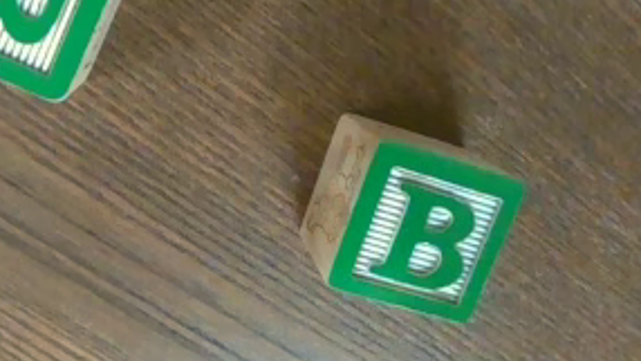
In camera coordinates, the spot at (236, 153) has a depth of one hundred fifty-eight millimetres.
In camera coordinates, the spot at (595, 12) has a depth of one hundred sixty-six millimetres.
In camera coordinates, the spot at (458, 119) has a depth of one hundred sixty-six millimetres.
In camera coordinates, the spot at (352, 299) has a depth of one hundred seventy-two millimetres.
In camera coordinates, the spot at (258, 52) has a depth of one hundred fifty-four millimetres.
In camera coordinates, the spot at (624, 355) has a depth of one hundred eighty-nine millimetres.
